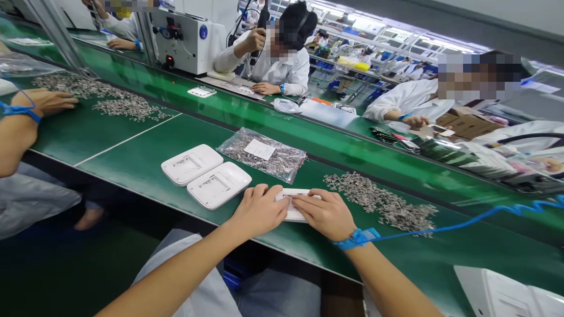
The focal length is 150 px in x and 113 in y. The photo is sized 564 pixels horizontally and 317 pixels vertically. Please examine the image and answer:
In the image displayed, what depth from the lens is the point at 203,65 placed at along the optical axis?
715 mm

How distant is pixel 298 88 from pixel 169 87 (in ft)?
2.57

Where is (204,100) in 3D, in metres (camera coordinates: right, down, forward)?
(-0.500, -0.505, 0.918)

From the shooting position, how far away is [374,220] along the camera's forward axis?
1.550 feet

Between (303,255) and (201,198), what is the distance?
0.26 meters

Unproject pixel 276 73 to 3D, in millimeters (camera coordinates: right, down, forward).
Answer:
(-38, -703, 961)

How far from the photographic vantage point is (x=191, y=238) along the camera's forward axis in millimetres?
378

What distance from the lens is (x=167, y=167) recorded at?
31.5 centimetres

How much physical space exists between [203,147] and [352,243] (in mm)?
399

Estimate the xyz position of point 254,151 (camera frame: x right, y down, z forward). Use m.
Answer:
(-0.080, -0.027, 0.447)

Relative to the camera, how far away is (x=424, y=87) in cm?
108.4

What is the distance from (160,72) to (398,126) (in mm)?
1521

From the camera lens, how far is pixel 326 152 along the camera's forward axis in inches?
57.07

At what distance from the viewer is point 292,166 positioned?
47.7cm

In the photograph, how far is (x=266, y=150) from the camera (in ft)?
1.53

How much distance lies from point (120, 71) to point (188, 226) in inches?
60.40

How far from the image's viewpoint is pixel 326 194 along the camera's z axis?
1.116ft

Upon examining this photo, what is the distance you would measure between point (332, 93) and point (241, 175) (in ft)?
15.02
